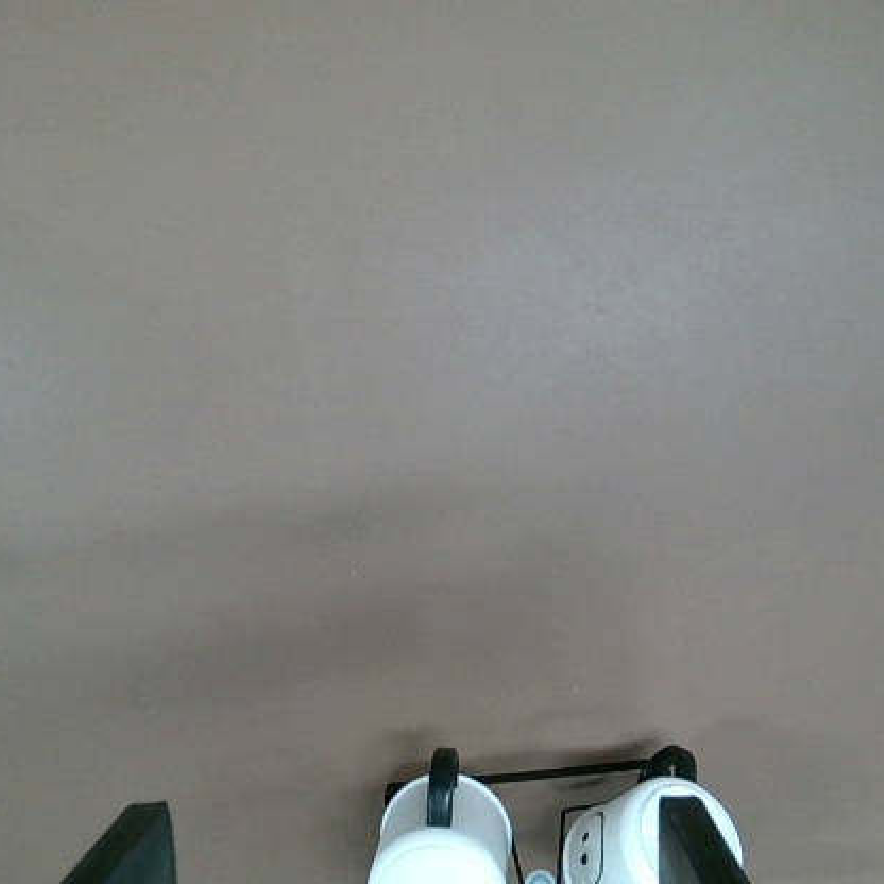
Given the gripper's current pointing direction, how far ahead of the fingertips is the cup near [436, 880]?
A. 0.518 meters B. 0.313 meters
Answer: B. 0.313 meters
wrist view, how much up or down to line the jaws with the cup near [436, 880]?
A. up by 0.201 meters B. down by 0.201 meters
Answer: B. down by 0.201 meters
